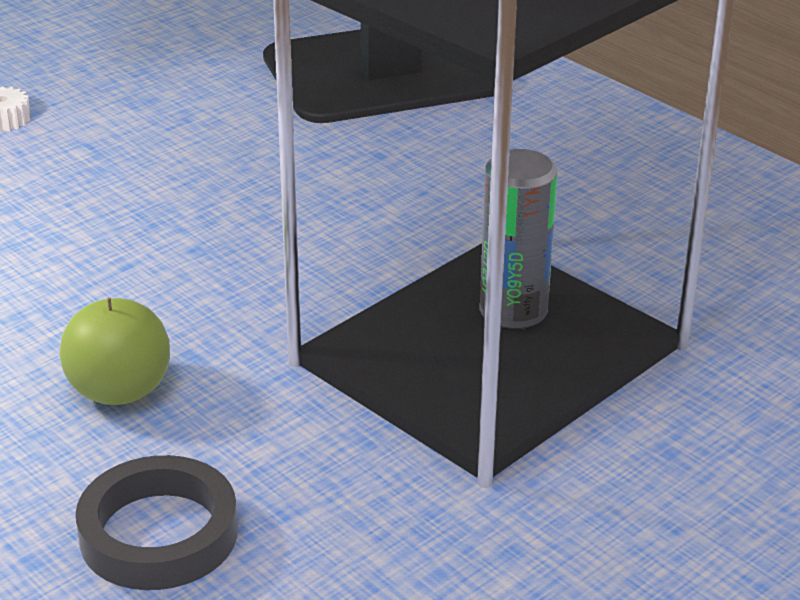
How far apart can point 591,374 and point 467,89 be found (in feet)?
1.53

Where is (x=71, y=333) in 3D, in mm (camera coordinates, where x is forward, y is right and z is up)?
(1156, -234, -24)

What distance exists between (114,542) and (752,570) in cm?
41.2

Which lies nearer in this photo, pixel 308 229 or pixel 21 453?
pixel 21 453

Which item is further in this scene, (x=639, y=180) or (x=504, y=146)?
(x=639, y=180)

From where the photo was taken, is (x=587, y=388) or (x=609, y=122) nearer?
(x=587, y=388)

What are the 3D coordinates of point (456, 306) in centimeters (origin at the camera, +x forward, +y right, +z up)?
(127.2, 4.4, -0.5)

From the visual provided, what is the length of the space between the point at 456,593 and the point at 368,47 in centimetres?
69.6

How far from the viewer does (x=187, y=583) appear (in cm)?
103.8

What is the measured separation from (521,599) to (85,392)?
352 millimetres

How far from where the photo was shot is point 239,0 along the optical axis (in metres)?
1.77

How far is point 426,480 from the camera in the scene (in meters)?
1.12

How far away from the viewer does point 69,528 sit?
108.0cm

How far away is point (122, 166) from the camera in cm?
147.3

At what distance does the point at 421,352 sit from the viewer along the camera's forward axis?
1.22 metres

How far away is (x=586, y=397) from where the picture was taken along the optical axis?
1.18m

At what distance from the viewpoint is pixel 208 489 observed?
1080 mm
